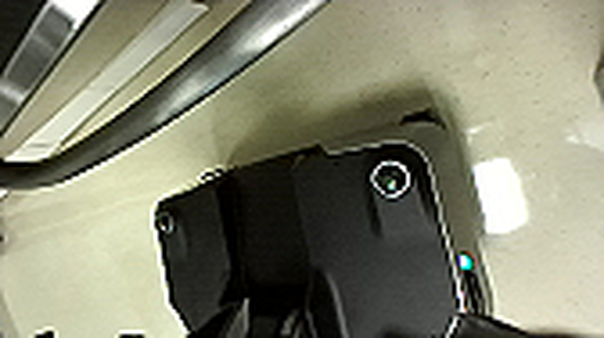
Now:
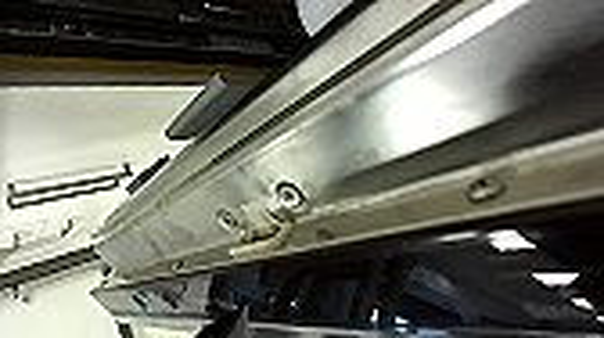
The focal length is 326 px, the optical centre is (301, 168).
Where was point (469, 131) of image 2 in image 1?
out of view
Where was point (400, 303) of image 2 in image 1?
out of view
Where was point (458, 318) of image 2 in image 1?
out of view
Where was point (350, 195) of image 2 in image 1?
out of view
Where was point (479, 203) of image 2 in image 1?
out of view
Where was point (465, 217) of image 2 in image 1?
out of view
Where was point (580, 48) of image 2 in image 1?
out of view
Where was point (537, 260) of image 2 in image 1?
out of view
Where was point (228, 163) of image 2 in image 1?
out of view
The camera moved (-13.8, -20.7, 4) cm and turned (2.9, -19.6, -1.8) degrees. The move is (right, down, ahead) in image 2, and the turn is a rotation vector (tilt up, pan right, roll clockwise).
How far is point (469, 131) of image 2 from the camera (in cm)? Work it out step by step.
Same point in image 1: out of view, so can't triangulate
Depth by eye ~ 15.4 cm
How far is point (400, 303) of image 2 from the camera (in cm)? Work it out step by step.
Same point in image 1: out of view, so can't triangulate
Depth by eye ~ 18.0 cm
